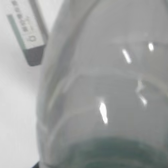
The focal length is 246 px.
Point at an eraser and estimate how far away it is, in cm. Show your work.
Location: (26, 29)
Edges: (14, 34), (44, 24)
Size in the image = sqrt((44 - 14)^2 + (34 - 24)^2) = 32 px
Actual size: about 2.1 cm
Distance = focal length * actual size / size in the image = 246 * 2.1 / 32 = 16.1 cm
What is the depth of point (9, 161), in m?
0.206
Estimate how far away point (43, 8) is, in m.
0.154
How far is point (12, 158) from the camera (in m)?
0.204
